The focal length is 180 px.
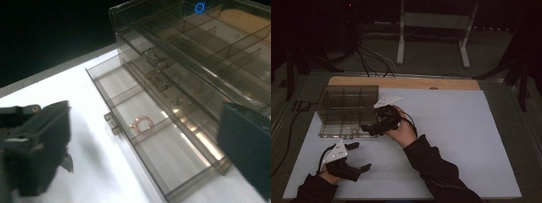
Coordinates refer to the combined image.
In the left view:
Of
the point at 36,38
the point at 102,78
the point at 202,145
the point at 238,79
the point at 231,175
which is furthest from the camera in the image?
the point at 36,38

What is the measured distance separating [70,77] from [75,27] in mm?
877

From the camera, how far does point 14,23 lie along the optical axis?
3.064 feet

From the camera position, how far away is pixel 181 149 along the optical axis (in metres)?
0.222

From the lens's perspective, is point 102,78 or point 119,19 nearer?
point 119,19

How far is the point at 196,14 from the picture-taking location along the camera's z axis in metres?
0.294

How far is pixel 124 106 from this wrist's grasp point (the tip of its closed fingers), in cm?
16.3

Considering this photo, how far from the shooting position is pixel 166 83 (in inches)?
8.38

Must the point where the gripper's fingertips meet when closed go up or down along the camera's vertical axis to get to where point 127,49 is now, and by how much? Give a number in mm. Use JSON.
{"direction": "up", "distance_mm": 83}

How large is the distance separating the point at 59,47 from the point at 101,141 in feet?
3.485

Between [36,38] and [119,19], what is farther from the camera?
[36,38]

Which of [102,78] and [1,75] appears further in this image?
[1,75]

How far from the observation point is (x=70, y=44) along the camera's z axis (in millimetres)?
1146

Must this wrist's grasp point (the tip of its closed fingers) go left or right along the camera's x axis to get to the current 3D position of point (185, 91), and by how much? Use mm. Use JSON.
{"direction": "right", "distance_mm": 47}

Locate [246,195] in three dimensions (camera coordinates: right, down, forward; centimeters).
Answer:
(10.9, 9.2, 18.6)

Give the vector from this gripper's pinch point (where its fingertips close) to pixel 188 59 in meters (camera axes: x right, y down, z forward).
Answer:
(0.045, -0.044, 0.056)

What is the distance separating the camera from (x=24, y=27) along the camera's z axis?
967 mm

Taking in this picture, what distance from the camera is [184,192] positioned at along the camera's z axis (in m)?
0.193

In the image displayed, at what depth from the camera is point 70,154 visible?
23.6cm

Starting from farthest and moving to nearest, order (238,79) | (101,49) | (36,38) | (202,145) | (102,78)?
(101,49), (36,38), (102,78), (238,79), (202,145)

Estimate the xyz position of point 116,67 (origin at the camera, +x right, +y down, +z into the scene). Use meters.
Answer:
(-0.035, -0.062, 0.330)

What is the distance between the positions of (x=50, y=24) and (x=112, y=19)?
0.926 m

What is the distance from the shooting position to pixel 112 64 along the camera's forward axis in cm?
32.1

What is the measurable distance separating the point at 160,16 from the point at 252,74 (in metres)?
0.155

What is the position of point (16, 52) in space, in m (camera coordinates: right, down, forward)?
(-0.699, -0.291, 1.036)

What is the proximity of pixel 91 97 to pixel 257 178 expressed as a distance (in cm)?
25.5

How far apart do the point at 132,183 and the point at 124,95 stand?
130 millimetres
